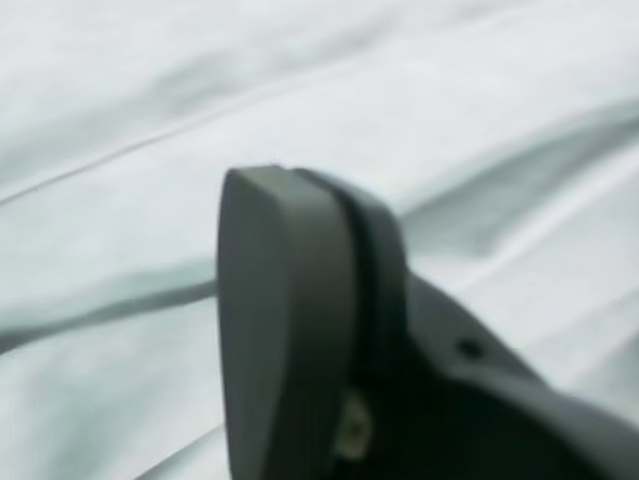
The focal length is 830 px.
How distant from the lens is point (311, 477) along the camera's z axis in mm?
91

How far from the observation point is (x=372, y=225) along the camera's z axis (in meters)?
0.09

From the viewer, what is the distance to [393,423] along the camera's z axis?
0.09m

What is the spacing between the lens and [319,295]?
8.7cm

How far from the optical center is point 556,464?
0.07 m

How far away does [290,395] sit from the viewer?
3.41 inches

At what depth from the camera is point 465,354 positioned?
88mm

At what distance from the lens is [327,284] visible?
8.8cm
